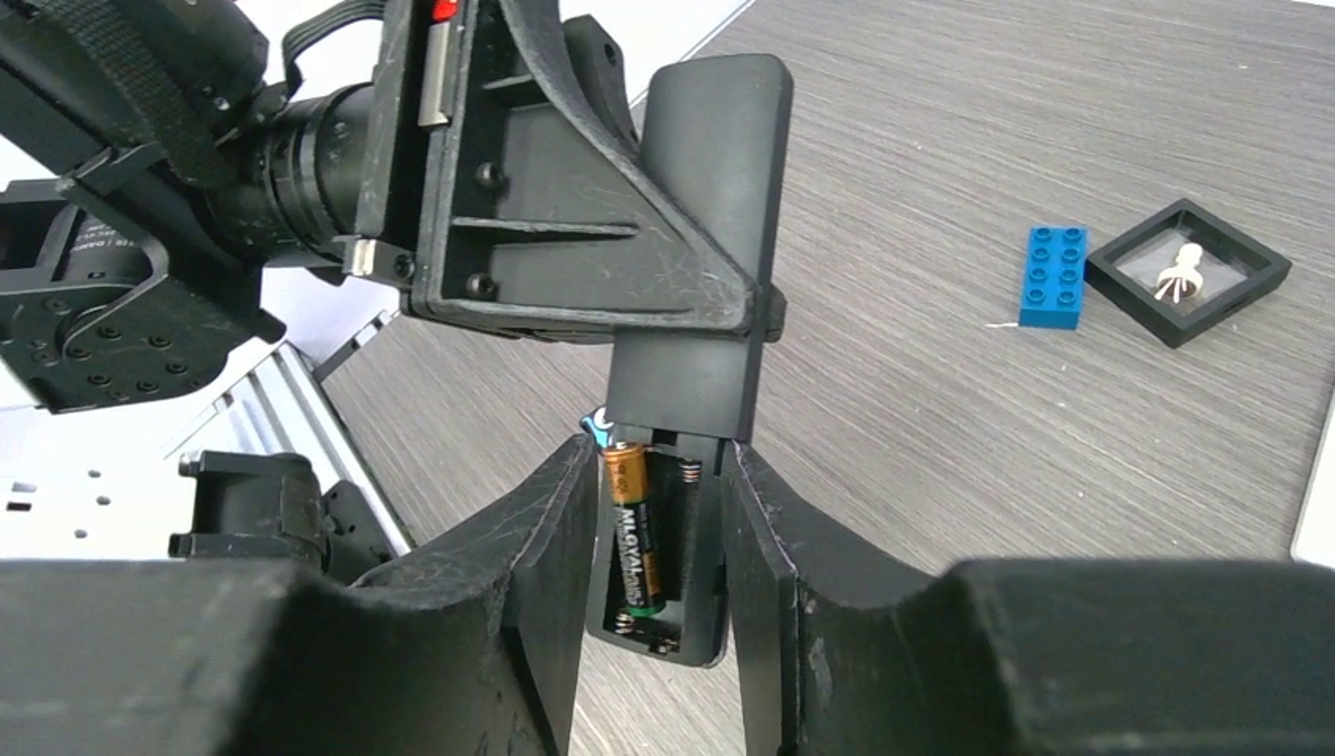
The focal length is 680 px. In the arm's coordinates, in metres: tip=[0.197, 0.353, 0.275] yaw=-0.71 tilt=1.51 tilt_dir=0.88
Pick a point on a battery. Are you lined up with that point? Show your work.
Battery: at (627, 457)
Where the gripper would land if it went straight down: (686, 494)
Gap right in the image ≈ -0.012 m
Gap up in the image ≈ 0.007 m
Image right, in the arm's axes = (cos(yaw), sin(yaw)) = (cos(-0.71), sin(-0.71)) = (0.758, -0.652)
Image up, in the arm's axes = (-sin(yaw), cos(yaw)) = (0.652, 0.758)
Move = gap right * image right + gap up * image up = -0.012 * (0.758, -0.652) + 0.007 * (0.652, 0.758) = (-0.005, 0.013) m
New position = tip + move = (0.197, 0.353) + (-0.005, 0.013) = (0.192, 0.366) m
Distance to move = sqrt((-0.005)^2 + 0.013^2) = 0.014 m
Lined up (within 0.02 m)? 0.014 < 0.02, so yes
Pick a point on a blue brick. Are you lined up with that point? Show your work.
Blue brick: at (1058, 244)
Where the gripper would land if it went straight down: (686, 494)
Gap right in the image ≈ 0.172 m
Gap up in the image ≈ 0.237 m
Image right, in the arm's axes = (cos(yaw), sin(yaw)) = (cos(-0.71), sin(-0.71)) = (0.758, -0.652)
Image up, in the arm's axes = (-sin(yaw), cos(yaw)) = (0.652, 0.758)
Move = gap right * image right + gap up * image up = 0.172 * (0.758, -0.652) + 0.237 * (0.652, 0.758) = (0.285, 0.068) m
New position = tip + move = (0.197, 0.353) + (0.285, 0.068) = (0.482, 0.421) m
Distance to move = sqrt(0.285^2 + 0.068^2) = 0.293 m
Lined up (within 0.02 m)? 0.293 >= 0.02, so no
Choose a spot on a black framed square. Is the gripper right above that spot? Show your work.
Black framed square: at (1253, 263)
Where the gripper would land if it went straight down: (686, 494)
Gap right in the image ≈ 0.262 m
Gap up in the image ≈ 0.200 m
Image right, in the arm's axes = (cos(yaw), sin(yaw)) = (cos(-0.71), sin(-0.71)) = (0.758, -0.652)
Image up, in the arm's axes = (-sin(yaw), cos(yaw)) = (0.652, 0.758)
Move = gap right * image right + gap up * image up = 0.262 * (0.758, -0.652) + 0.200 * (0.652, 0.758) = (0.329, -0.019) m
New position = tip + move = (0.197, 0.353) + (0.329, -0.019) = (0.526, 0.334) m
Distance to move = sqrt(0.329^2 + (-0.019)^2) = 0.330 m
Lined up (within 0.02 m)? 0.330 >= 0.02, so no
